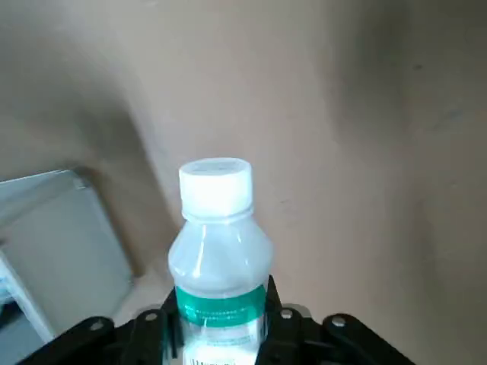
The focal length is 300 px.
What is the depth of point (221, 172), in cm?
10.8
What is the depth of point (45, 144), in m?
0.301
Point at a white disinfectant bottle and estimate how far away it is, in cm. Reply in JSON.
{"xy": [221, 254], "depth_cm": 10.7}
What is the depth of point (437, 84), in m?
0.223
